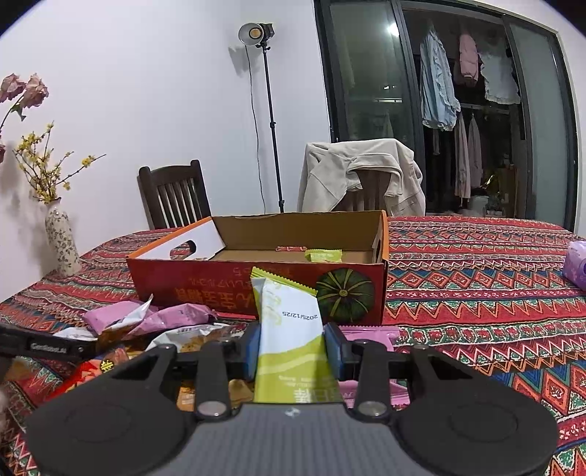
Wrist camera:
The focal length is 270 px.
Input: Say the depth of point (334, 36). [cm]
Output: 150.2 cm
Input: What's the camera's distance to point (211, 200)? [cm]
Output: 135.3 cm
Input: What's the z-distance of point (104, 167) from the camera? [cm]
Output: 71.0 cm
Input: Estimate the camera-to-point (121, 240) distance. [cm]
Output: 75.2 cm
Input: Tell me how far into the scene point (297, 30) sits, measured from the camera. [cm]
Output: 145.1 cm
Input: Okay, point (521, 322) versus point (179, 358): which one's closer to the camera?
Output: point (179, 358)
